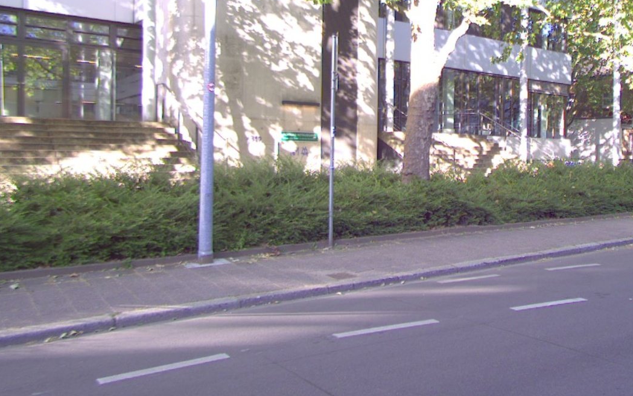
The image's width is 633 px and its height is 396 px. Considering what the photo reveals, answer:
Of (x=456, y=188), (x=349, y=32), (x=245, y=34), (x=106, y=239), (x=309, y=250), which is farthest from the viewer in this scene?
(x=349, y=32)

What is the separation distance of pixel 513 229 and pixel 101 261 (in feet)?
23.8

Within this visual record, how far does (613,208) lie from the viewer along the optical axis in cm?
1388

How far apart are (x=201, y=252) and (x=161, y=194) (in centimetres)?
131

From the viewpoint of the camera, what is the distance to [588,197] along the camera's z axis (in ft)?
43.9

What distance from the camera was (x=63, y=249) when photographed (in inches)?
309

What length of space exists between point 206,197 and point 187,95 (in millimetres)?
8338

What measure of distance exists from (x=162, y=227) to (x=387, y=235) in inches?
143

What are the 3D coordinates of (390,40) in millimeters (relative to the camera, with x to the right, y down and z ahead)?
(2618, -5404, 20986)

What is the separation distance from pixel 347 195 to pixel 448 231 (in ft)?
6.56

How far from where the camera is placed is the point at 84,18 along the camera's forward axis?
65.5ft

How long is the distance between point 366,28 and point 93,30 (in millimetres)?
8681

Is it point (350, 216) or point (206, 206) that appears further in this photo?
point (350, 216)

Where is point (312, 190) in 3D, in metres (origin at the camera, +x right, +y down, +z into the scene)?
(-0.04, -0.13, 10.72)

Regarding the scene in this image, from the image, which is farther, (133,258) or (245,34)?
(245,34)

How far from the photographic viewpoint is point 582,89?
1634 inches

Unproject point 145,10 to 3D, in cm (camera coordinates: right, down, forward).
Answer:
(-455, -489, 1685)

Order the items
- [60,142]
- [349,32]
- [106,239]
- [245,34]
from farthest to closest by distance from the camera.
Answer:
1. [349,32]
2. [245,34]
3. [60,142]
4. [106,239]

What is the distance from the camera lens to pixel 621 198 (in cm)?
1391

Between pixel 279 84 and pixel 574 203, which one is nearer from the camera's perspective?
pixel 574 203

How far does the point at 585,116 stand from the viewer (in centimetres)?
4157

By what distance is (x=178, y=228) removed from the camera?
858cm

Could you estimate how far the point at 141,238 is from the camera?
8.33 m
